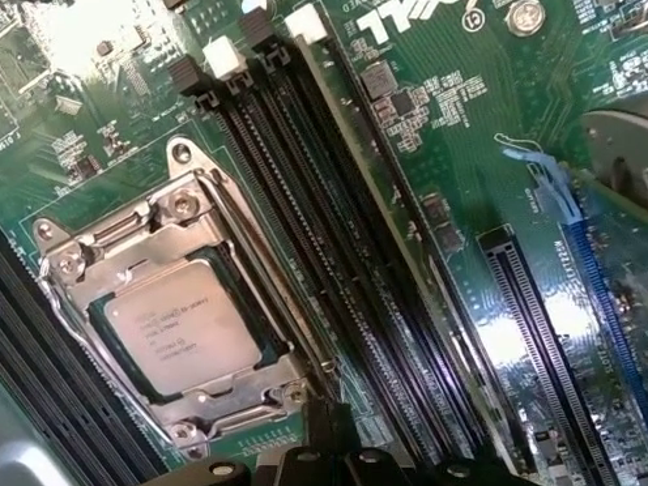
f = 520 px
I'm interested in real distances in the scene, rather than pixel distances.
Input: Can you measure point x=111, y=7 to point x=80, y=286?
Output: It comes to 3 inches.
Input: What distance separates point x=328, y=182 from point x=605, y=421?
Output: I'd say 4 inches.
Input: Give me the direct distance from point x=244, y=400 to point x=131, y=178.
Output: That's roughly 3 inches.
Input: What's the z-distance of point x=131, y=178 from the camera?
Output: Its depth is about 6 inches.
